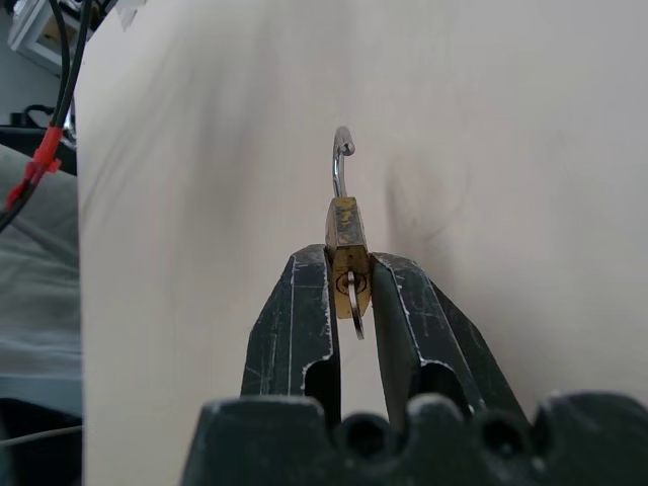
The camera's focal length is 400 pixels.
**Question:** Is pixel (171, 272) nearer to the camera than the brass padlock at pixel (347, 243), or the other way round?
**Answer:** brass padlock at pixel (347, 243)

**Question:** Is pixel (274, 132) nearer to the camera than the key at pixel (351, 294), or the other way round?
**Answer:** key at pixel (351, 294)

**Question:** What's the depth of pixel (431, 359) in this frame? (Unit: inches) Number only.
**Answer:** 2.5

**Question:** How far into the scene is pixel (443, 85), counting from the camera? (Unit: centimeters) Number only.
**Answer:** 13.7

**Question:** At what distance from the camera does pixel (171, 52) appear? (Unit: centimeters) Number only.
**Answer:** 30.6

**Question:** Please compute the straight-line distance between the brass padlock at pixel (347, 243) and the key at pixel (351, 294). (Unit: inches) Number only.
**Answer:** 0.6

